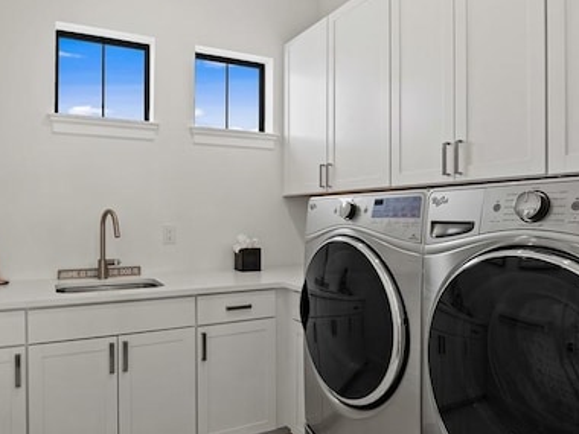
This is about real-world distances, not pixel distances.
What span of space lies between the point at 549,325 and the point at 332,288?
0.80 metres

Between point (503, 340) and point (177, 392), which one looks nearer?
point (503, 340)

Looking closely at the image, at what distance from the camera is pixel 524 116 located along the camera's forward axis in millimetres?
1657

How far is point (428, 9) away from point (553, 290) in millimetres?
1365

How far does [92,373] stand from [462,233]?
5.29 feet

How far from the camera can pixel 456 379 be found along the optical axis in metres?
1.31

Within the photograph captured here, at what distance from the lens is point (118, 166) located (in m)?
2.60

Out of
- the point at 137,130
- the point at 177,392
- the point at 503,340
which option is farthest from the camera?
the point at 137,130

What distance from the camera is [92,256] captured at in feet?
8.30

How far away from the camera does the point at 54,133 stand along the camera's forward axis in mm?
2437

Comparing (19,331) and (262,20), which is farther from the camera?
(262,20)

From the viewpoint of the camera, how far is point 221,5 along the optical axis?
2.94 metres

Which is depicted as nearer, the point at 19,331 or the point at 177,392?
the point at 19,331

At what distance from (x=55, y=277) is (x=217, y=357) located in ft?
3.15

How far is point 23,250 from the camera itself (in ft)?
7.74

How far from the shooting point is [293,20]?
3.21 meters

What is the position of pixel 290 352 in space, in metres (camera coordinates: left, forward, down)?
(0.00, 2.41, 0.69)

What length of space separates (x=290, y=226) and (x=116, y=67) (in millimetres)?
1469

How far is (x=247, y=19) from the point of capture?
3.03m

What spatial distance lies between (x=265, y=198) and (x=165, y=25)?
1220 millimetres

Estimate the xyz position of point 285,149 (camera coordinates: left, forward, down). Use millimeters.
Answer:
(33, 3109, -440)

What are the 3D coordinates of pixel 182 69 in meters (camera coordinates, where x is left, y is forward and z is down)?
(0.65, 2.80, -0.89)

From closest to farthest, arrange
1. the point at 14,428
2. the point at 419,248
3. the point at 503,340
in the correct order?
the point at 503,340, the point at 419,248, the point at 14,428
